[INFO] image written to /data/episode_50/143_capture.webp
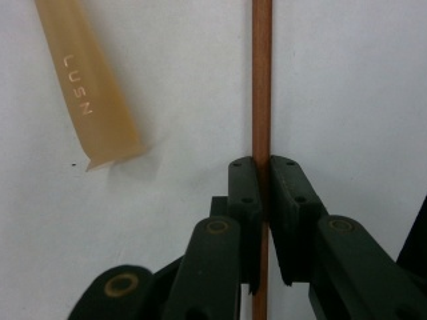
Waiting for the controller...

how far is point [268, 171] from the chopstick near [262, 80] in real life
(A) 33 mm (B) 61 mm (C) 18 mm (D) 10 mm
A

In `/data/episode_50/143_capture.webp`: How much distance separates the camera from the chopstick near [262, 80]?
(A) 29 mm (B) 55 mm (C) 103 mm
C

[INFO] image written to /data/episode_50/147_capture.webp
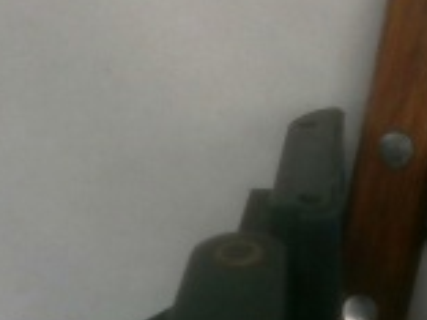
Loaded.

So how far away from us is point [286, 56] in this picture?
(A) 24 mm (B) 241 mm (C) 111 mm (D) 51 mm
C

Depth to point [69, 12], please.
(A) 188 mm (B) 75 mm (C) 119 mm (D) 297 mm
C

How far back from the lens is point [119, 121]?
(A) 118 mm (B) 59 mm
A

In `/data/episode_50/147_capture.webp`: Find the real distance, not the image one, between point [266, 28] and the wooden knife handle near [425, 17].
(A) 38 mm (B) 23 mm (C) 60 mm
A

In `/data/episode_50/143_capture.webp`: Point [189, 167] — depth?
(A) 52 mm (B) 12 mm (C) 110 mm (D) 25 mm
C

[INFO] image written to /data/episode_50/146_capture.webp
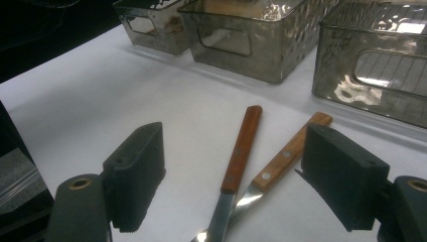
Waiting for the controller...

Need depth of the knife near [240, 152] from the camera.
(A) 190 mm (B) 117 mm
A

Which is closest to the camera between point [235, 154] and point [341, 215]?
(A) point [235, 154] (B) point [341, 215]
B

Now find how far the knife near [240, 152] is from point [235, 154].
5 mm

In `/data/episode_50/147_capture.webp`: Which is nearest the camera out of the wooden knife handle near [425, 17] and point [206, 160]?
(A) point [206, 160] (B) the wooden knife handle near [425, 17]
B

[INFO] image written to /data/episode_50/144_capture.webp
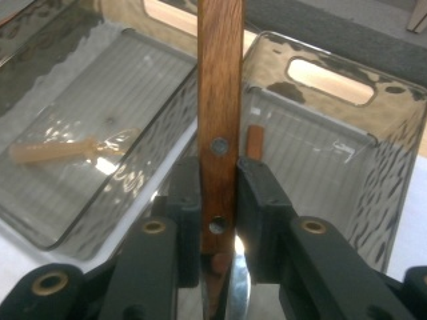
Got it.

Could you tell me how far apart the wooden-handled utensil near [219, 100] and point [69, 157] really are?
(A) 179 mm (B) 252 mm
B

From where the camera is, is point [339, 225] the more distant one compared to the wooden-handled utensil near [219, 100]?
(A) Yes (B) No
A

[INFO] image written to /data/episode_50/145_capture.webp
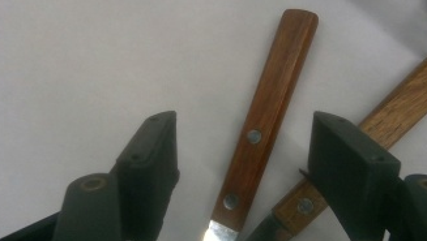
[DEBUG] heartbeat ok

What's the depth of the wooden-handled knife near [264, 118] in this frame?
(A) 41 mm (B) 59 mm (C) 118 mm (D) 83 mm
C

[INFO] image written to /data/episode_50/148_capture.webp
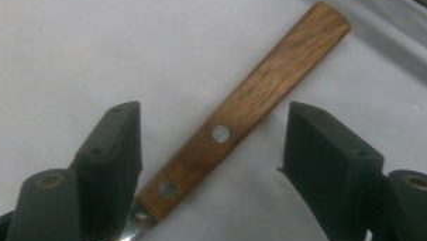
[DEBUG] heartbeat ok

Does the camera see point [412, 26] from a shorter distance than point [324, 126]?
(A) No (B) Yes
A

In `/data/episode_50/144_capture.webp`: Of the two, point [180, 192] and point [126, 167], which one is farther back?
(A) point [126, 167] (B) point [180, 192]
A

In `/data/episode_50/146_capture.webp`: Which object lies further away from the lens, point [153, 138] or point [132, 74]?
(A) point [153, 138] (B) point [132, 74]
B

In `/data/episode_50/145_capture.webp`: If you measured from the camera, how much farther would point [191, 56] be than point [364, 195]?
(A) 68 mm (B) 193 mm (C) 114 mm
A

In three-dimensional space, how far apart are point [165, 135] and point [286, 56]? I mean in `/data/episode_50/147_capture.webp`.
27 mm

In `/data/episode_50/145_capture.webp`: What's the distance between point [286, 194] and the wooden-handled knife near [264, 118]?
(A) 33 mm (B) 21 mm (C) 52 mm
A

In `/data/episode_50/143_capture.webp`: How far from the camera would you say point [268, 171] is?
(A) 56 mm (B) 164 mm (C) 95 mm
C

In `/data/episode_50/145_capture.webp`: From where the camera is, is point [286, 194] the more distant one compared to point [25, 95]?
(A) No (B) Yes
A

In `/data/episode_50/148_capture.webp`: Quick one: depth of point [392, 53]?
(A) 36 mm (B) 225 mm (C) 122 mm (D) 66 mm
C

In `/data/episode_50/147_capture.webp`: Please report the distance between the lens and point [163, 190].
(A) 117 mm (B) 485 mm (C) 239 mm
A

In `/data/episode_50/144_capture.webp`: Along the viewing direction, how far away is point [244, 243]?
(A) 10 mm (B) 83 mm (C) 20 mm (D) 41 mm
B

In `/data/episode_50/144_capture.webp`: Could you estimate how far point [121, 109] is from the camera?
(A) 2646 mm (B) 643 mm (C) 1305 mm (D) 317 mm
D

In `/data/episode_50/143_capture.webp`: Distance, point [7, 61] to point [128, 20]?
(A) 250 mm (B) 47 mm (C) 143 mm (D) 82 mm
B

